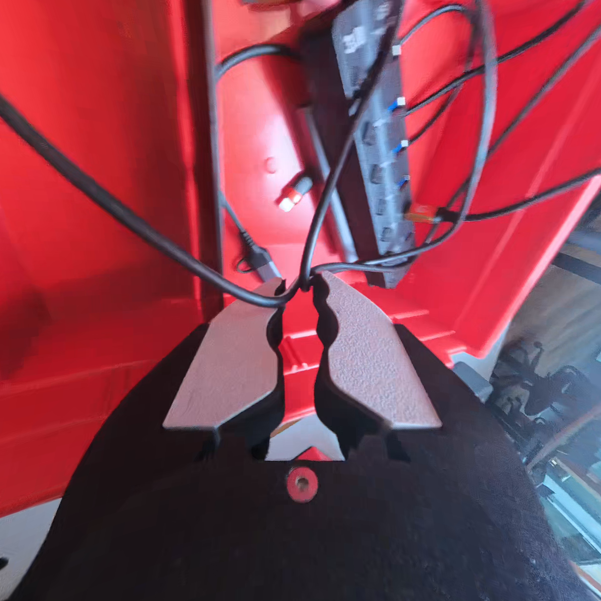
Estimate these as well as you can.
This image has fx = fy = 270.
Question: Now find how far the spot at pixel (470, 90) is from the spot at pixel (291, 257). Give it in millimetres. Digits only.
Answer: 163

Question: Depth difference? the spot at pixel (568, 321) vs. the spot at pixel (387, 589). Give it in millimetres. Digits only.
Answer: 2945

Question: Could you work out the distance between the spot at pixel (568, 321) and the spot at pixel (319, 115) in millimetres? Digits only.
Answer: 4152

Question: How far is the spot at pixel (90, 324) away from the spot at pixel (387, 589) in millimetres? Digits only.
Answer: 189

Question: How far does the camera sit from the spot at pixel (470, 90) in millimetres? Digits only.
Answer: 175

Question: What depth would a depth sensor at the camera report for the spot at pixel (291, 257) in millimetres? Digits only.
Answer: 206

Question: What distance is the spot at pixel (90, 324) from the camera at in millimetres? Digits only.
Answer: 163

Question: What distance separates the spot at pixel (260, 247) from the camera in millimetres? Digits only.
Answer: 188

